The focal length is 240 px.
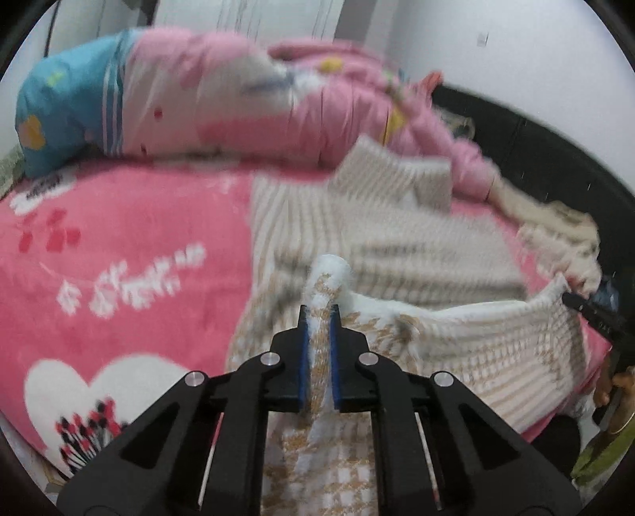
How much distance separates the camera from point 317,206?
293 millimetres

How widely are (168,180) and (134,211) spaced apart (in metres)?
0.116

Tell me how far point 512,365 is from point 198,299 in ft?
0.915

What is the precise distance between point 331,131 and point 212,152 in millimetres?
240

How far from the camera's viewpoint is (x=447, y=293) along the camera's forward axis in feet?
0.789

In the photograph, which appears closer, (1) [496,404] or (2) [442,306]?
(1) [496,404]

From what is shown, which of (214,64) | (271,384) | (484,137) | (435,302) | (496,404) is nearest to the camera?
(271,384)

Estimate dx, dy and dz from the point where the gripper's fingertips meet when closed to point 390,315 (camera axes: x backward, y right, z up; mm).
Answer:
(-9, 43, -2)

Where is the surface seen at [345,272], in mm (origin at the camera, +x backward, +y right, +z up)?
(-137, 15, -10)

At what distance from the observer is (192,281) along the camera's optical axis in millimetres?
214

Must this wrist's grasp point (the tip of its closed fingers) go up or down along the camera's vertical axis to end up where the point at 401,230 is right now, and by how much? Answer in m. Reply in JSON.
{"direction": "up", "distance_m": 0.064}

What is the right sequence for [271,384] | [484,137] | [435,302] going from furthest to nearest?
[484,137] > [435,302] > [271,384]

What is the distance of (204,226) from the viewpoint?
0.274 meters

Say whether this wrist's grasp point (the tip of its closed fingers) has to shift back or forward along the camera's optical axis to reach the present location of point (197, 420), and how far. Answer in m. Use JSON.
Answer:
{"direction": "back", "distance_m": 0.084}

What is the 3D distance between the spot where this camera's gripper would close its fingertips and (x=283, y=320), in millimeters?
68

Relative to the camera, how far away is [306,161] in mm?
479

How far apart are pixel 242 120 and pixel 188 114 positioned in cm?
10.3

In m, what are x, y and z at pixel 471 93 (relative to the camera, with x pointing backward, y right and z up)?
(-0.939, 0.847, 0.886)

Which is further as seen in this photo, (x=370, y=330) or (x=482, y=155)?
(x=482, y=155)

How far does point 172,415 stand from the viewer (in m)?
0.047

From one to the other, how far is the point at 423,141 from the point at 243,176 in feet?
1.348

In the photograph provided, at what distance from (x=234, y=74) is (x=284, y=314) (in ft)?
1.289

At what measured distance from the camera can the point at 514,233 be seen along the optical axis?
51.4cm

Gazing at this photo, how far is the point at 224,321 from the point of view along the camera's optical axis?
19.4 centimetres

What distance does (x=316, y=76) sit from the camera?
416 mm

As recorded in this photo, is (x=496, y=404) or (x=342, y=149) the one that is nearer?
(x=496, y=404)

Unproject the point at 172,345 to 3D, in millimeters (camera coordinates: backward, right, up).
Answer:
(-161, -118, -74)
